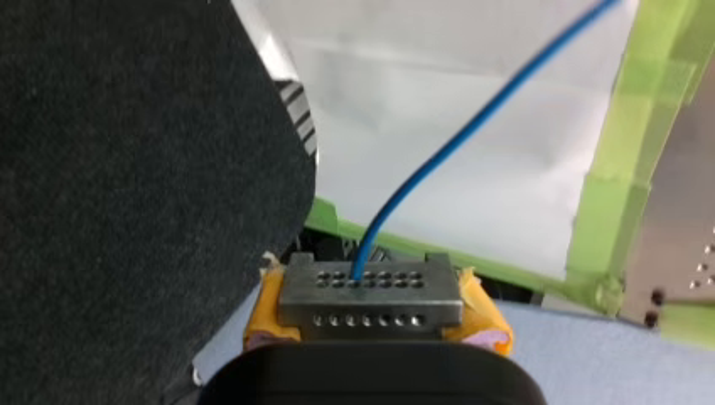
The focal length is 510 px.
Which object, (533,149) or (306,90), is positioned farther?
(306,90)

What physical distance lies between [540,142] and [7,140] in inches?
14.20

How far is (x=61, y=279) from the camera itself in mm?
354

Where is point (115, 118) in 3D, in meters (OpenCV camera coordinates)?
(-0.181, -0.073, 0.379)

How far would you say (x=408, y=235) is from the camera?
52.5 centimetres

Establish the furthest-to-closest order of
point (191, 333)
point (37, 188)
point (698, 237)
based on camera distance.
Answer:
point (191, 333) → point (698, 237) → point (37, 188)

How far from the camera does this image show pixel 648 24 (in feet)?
0.940

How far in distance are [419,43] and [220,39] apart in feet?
0.586

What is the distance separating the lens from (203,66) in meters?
0.433

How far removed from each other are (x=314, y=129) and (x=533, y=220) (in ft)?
0.771

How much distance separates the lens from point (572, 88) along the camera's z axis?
0.335 m

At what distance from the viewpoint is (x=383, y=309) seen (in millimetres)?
112

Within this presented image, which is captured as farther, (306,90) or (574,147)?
(306,90)

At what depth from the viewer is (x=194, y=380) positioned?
78.1 centimetres

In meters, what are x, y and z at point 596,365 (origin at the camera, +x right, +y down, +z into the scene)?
(0.226, 0.142, 0.488)

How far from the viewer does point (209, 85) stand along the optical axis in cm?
43.8

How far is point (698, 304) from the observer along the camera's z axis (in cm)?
40.2

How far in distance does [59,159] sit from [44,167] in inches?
0.45

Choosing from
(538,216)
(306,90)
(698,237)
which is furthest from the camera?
(306,90)

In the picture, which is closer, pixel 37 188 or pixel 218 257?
pixel 37 188

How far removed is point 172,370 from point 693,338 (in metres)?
0.440

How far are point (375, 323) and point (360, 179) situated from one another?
0.403 metres

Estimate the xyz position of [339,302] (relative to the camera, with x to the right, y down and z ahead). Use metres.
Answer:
(-0.004, 0.019, 0.111)
